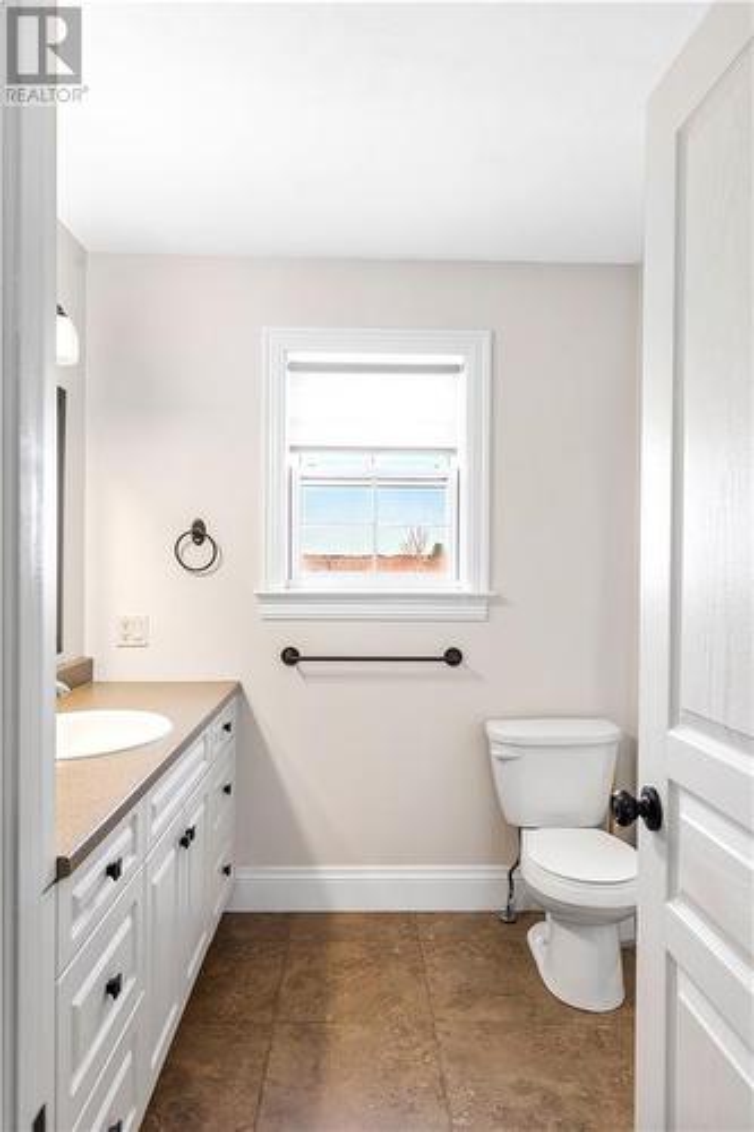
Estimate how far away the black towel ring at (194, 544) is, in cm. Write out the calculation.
Edge pixels: (198, 518), (198, 576)
Physical size ≈ 22.4 cm
Size in the image = 576 - 518 = 58 px
Focal length ≈ 680 px
Depth = focal length * physical size / size in the image = 680 * 22.4 / 58 = 262.6 cm
